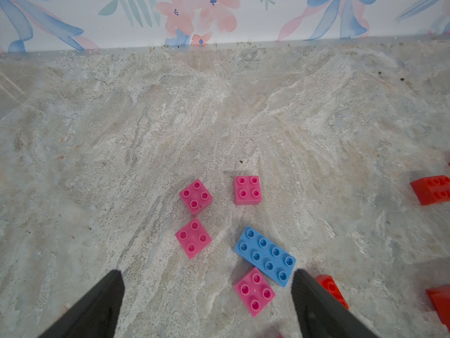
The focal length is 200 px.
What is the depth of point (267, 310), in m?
0.217
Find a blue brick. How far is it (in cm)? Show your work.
Position in the image: (254, 247)
Opposite edges: (257, 267), (274, 244)
Apparent span = √((274 − 257)² + (267 − 244)²) = 29 px
Real span ≈ 3.1 cm
Depth = focal length × real span / apparent span = 200 × 3.1 / 29 = 21.4 cm
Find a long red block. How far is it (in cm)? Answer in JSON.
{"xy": [432, 189], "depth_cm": 25.8}
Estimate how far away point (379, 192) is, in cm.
27.4
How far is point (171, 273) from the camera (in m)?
0.231
